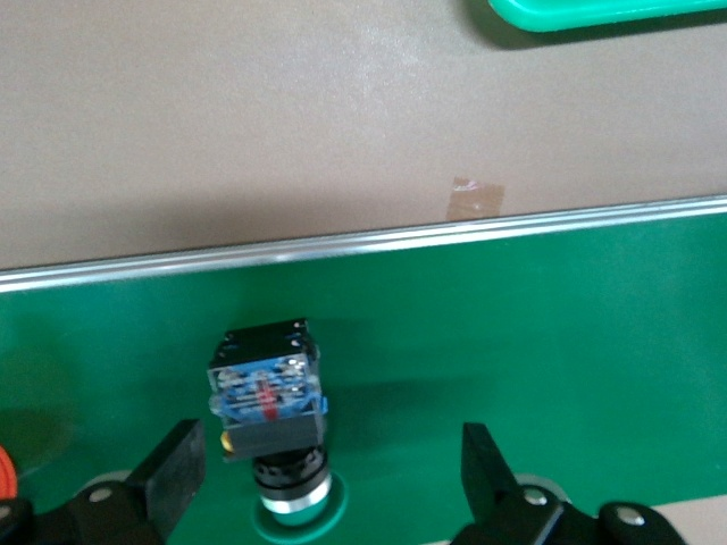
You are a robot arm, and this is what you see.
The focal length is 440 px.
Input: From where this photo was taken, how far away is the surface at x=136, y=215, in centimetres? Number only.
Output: 21.9
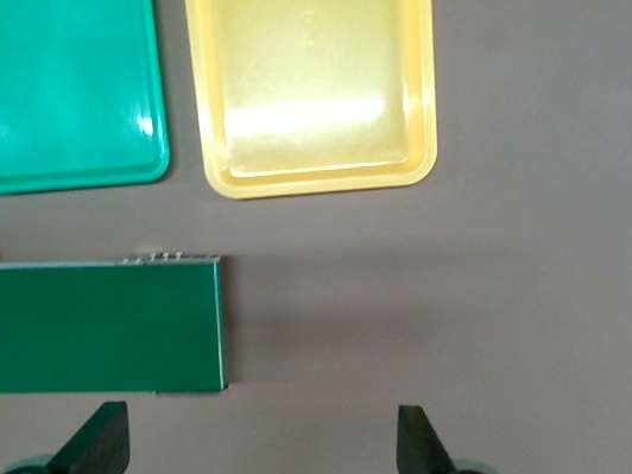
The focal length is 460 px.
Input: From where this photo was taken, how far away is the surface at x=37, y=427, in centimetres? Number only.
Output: 59.4
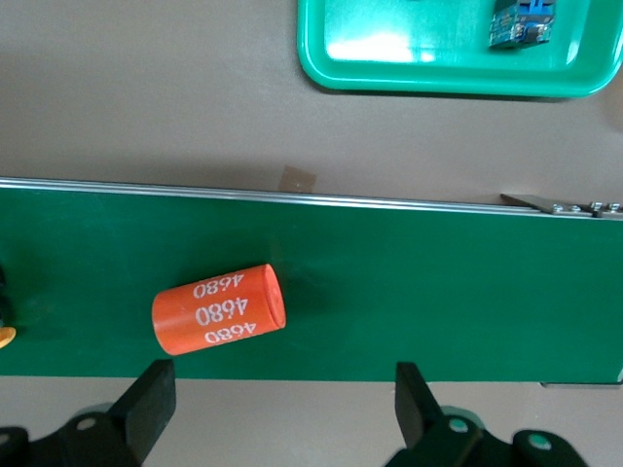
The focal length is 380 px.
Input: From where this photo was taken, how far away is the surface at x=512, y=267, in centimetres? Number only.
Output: 29.0
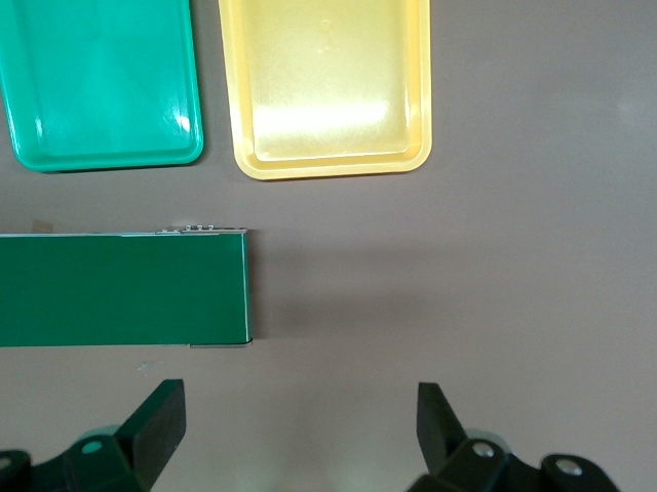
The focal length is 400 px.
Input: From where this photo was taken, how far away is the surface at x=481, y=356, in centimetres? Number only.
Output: 61.5
